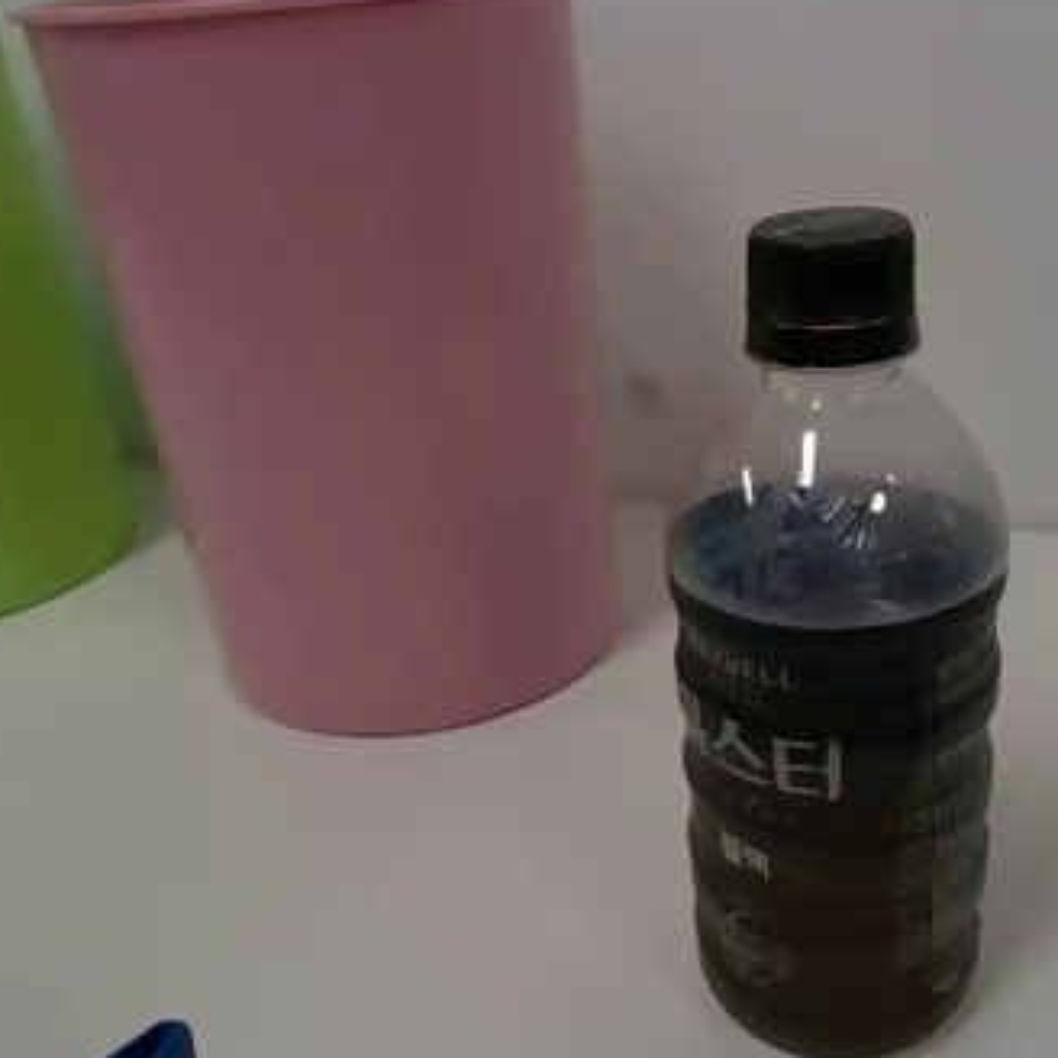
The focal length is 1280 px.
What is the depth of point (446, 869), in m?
0.36
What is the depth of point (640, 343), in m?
0.53
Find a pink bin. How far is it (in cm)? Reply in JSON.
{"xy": [353, 340], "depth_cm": 35.2}
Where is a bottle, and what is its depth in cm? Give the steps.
Position in the image: (837, 678)
Edge pixels: (678, 633), (998, 633)
Size in pixels = 998 - 678 = 320 px
Real size ≈ 6.2 cm
Distance = focal length * real size / size in pixels = 1280 * 6.2 / 320 = 24.8 cm
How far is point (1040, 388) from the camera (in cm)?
50.0
